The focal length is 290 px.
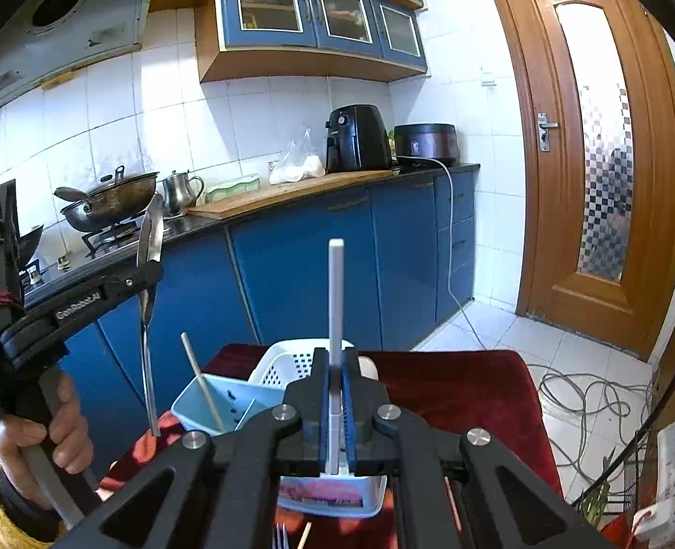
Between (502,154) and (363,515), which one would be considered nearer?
(363,515)

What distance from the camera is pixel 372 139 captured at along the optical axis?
3.525 ft

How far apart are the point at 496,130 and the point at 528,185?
0.999 feet

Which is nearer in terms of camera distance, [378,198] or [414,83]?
[378,198]

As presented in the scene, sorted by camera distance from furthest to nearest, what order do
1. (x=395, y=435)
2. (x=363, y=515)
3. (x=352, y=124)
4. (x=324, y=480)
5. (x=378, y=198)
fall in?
(x=352, y=124), (x=378, y=198), (x=363, y=515), (x=324, y=480), (x=395, y=435)

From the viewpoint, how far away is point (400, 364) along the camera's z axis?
1.465 ft

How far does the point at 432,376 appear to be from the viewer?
1.337 feet

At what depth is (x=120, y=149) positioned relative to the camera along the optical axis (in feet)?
2.58

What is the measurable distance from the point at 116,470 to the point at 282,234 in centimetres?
65.3

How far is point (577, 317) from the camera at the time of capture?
1.09 metres

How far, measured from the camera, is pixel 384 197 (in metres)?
0.96

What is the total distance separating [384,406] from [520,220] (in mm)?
1482

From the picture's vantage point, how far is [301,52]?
0.85 meters

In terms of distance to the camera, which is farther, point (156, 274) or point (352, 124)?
point (352, 124)

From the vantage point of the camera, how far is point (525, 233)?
1210 mm

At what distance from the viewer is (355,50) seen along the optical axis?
94.5 centimetres

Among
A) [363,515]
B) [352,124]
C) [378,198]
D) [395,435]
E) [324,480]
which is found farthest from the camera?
[352,124]

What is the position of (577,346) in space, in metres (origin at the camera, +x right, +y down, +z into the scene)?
(1.179, 0.341, 1.033)

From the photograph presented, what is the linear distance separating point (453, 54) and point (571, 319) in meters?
1.48

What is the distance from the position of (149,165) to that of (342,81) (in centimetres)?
103.8

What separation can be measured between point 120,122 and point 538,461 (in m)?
1.41

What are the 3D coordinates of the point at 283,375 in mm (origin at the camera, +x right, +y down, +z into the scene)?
(-79, 148, 403)

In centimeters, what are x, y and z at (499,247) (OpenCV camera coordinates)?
(85.5, -14.6, 136.9)
